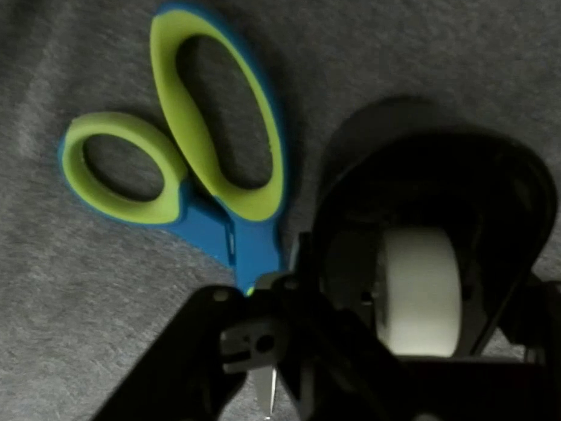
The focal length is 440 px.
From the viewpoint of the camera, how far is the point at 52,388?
24.2 cm

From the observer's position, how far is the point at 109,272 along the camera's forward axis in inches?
7.87

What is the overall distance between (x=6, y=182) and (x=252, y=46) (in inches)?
4.28

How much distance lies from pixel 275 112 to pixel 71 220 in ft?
0.329

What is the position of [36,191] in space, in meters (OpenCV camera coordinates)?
(-0.093, -0.007, 0.180)

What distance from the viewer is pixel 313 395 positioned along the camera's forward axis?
4.10 inches

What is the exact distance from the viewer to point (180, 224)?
17.0 centimetres

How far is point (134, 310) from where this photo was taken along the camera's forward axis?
210mm

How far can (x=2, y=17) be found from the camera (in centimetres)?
15.0

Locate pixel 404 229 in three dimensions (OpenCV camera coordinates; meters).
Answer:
(0.036, 0.006, 0.127)

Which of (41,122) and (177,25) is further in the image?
(41,122)

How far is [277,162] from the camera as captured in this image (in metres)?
0.147

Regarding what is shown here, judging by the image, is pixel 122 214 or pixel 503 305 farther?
pixel 122 214

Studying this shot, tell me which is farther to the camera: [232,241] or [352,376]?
[232,241]

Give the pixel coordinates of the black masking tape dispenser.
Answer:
(505, 185)

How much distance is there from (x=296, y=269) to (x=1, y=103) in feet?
0.392

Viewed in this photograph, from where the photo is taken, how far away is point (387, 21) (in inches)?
5.61

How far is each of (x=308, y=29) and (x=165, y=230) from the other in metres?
0.097

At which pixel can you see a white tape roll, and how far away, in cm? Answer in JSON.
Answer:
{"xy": [421, 294], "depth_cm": 12.1}
